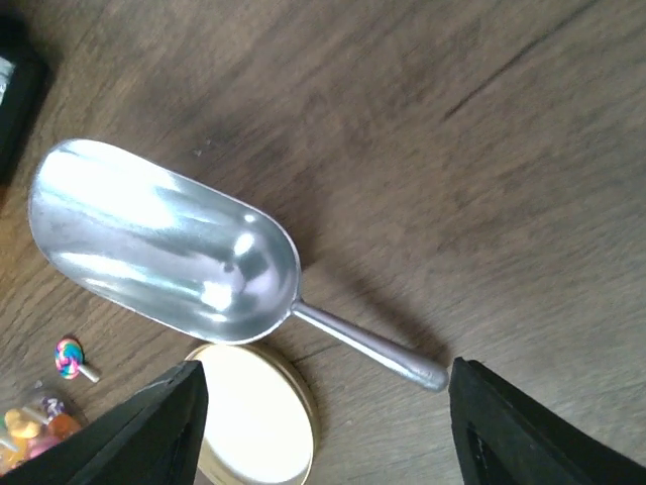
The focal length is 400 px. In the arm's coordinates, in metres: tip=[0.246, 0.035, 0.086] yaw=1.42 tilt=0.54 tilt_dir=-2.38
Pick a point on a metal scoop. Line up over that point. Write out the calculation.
Metal scoop: at (155, 241)
Where the gripper would land: (406, 306)
Error right in the picture ≈ -0.086 m
Error up in the picture ≈ 0.027 m
Picture right, in the arm's axes = (cos(yaw), sin(yaw)) = (cos(1.42), sin(1.42)) = (0.150, 0.989)
Picture up, in the arm's axes = (-sin(yaw), cos(yaw)) = (-0.989, 0.150)
Move = error right × picture right + error up × picture up = -0.086 × (0.150, 0.989) + 0.027 × (-0.989, 0.150) = (-0.040, -0.081) m
New position = tip + move = (0.246, 0.035) + (-0.040, -0.081) = (0.206, -0.046) m
Distance to move = √((-0.040)² + (-0.081)²) = 0.090 m
Already lined up (within 0.02 m)? 0.090 ≥ 0.02, so no
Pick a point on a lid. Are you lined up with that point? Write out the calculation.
Lid: at (260, 429)
Where the gripper would land: (406, 306)
Error right in the picture ≈ -0.073 m
Error up in the picture ≈ -0.074 m
Picture right, in the arm's axes = (cos(yaw), sin(yaw)) = (cos(1.42), sin(1.42)) = (0.150, 0.989)
Picture up, in the arm's axes = (-sin(yaw), cos(yaw)) = (-0.989, 0.150)
Move = error right × picture right + error up × picture up = -0.073 × (0.150, 0.989) + (-0.074) × (-0.989, 0.150) = (0.062, -0.083) m
New position = tip + move = (0.246, 0.035) + (0.062, -0.083) = (0.308, -0.048) m
Distance to move = √(0.062² + (-0.083)²) = 0.104 m
Lined up (within 0.02 m)? 0.104 ≥ 0.02, so no
